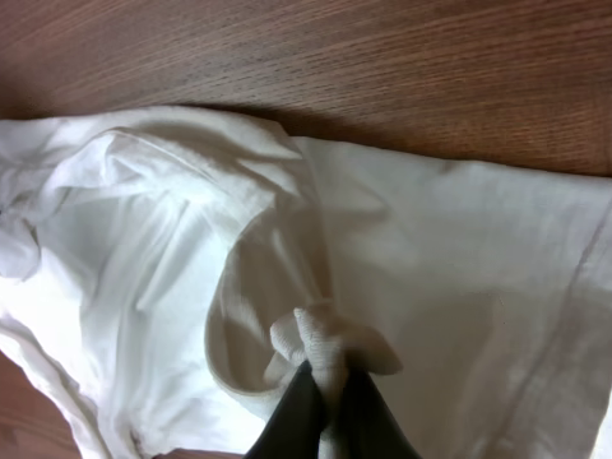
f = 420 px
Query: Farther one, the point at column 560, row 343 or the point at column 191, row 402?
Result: the point at column 191, row 402
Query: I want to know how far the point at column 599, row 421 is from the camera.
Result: 21.3 cm
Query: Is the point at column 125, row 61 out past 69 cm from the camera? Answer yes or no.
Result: no
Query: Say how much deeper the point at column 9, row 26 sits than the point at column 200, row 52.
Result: 7.1 cm
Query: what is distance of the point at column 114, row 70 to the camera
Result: 29.2 cm
